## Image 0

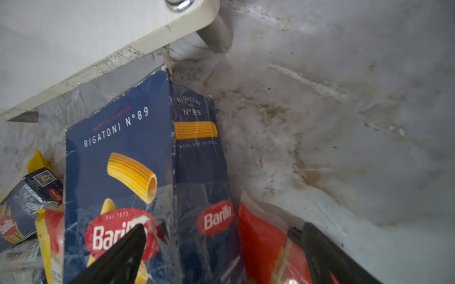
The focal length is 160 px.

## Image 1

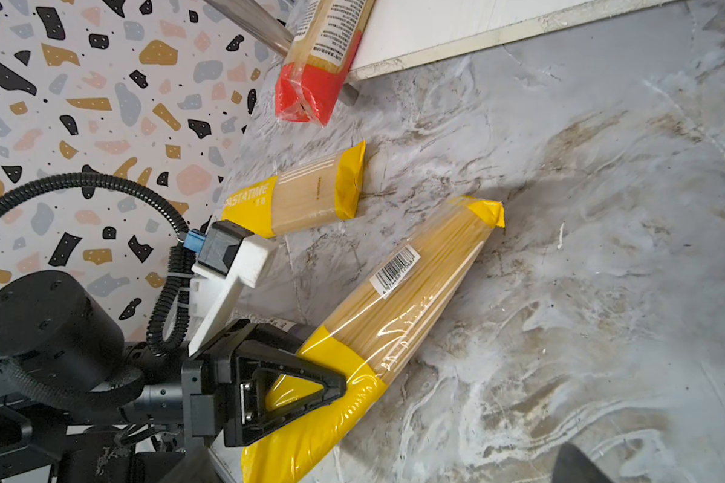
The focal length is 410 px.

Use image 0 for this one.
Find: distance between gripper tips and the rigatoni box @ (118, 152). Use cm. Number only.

10

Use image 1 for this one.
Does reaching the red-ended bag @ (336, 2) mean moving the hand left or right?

left

